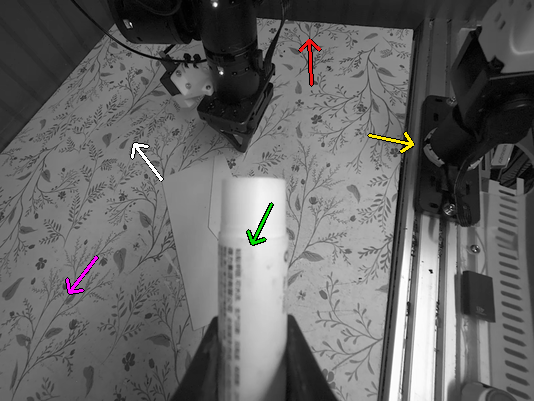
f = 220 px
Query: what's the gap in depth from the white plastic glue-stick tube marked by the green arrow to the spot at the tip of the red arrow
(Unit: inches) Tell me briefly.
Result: Around 16.1 inches, I think.
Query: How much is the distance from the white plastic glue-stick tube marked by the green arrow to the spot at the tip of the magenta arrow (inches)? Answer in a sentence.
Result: The distance is about 14.5 inches.
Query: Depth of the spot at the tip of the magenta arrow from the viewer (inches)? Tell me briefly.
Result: Roughly 11.5 inches.
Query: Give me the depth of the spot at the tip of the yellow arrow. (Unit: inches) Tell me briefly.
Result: 14.1 inches from the camera.
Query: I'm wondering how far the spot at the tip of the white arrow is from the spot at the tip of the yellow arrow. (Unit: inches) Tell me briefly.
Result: 18.2 inches or so.
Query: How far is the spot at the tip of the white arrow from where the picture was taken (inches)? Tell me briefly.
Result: About 15.4 inches.
